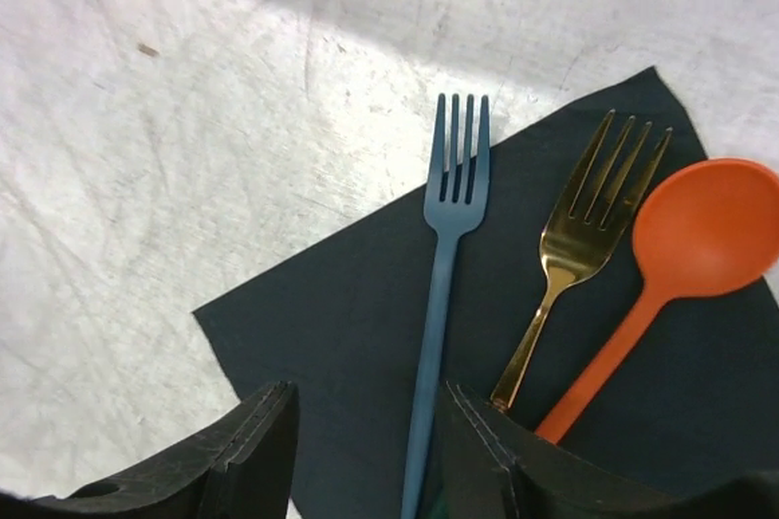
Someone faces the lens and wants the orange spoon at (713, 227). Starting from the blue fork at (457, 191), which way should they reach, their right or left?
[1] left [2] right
[1]
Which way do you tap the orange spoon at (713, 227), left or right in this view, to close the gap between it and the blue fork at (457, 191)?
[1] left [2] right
[1]
